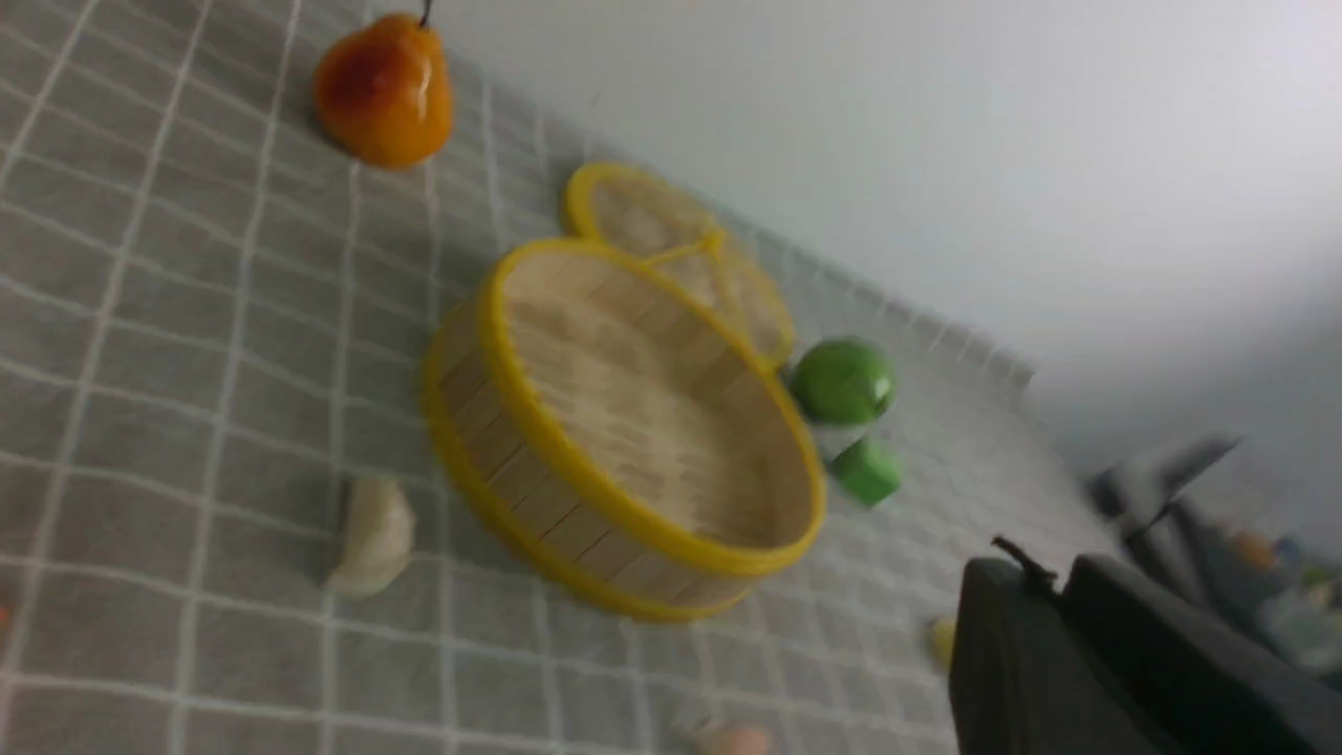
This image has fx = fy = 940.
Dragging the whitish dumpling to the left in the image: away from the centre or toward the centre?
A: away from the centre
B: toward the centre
A
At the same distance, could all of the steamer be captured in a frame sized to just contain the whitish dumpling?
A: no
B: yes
A
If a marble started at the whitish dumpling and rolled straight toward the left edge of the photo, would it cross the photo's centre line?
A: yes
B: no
B
